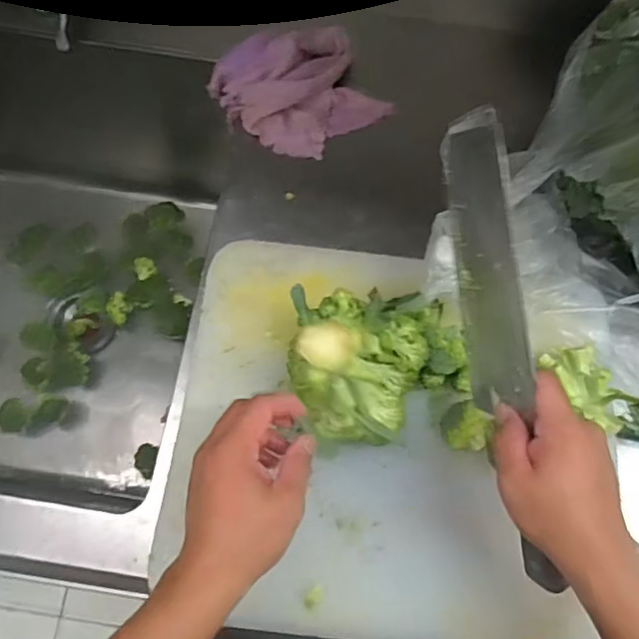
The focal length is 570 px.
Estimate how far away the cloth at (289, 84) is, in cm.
63.8
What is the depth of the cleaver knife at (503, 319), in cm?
40.4
